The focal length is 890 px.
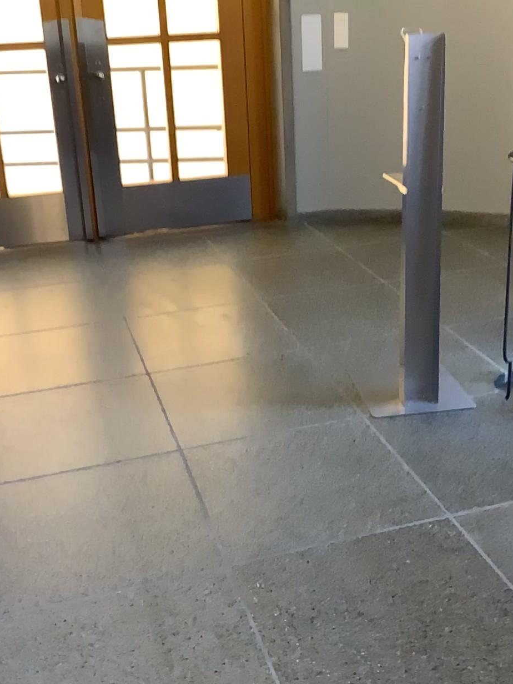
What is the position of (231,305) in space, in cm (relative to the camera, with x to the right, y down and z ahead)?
(-12, -18, 438)

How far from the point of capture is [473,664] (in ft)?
6.98

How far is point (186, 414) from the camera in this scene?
3362 mm

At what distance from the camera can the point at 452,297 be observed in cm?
428

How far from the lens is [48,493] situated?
2892mm

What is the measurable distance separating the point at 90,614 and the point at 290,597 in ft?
1.70

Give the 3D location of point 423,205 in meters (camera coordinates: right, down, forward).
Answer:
(0.59, -0.48, 3.11)

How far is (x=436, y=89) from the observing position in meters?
3.02

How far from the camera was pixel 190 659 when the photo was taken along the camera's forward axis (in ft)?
7.19

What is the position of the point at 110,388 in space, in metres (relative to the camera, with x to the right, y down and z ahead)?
(-0.58, 0.19, 3.59)

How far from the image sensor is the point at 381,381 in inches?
140

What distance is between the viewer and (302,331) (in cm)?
404

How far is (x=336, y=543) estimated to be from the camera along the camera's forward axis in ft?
8.50

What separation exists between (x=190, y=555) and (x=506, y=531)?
916 mm
